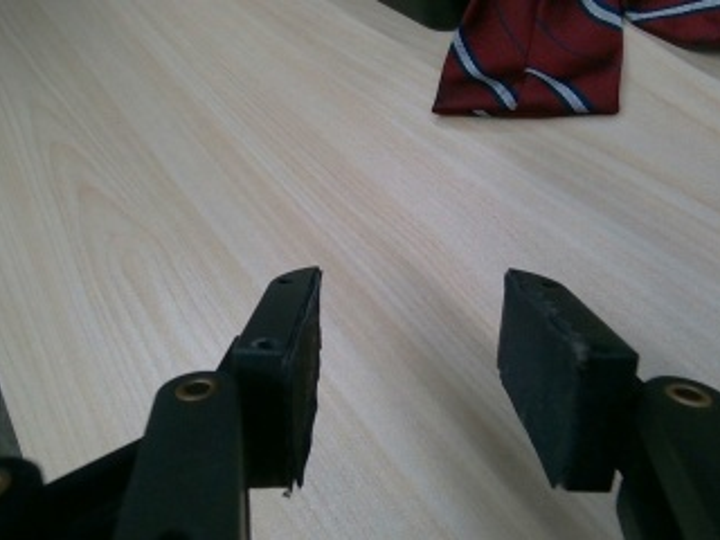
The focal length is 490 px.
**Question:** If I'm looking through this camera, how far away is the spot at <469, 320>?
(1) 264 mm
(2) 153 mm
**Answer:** (2) 153 mm

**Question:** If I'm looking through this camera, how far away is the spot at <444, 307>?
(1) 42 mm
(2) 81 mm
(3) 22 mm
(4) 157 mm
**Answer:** (4) 157 mm

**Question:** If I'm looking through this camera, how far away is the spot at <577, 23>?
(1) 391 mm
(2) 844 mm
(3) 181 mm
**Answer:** (3) 181 mm

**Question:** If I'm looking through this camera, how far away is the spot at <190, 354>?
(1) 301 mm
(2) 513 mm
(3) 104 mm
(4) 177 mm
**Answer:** (4) 177 mm

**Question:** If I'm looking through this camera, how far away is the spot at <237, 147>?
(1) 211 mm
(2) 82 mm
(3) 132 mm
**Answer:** (1) 211 mm

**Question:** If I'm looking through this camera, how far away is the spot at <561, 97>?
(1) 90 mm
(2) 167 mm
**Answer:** (2) 167 mm

